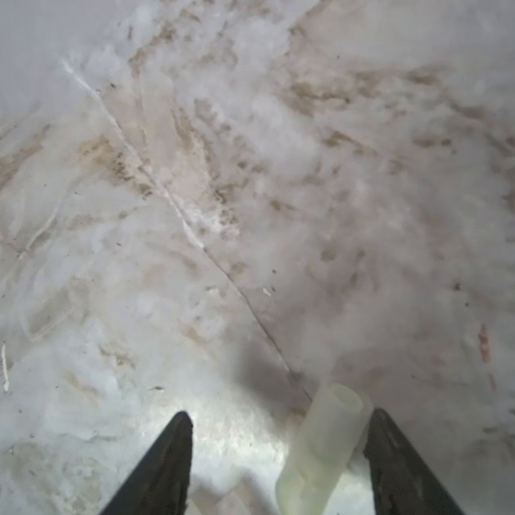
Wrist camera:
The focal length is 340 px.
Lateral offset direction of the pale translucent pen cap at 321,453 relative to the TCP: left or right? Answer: Right.
